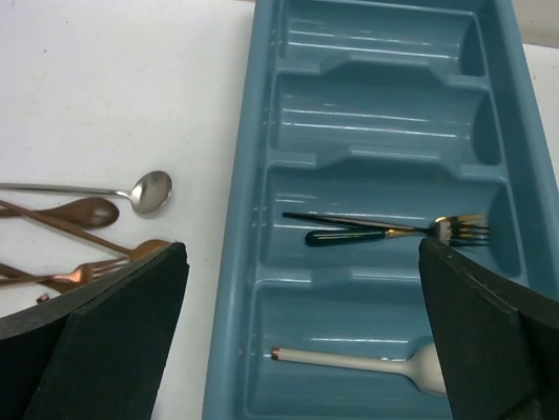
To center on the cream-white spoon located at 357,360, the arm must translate right.
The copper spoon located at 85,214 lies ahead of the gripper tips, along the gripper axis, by 17.7 centimetres.
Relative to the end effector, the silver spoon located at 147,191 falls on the left.
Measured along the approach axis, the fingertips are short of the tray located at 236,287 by 7.2 centimetres.
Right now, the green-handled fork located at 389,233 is 29.7 centimetres from the gripper tips.
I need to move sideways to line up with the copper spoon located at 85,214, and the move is 23.2 centimetres left.
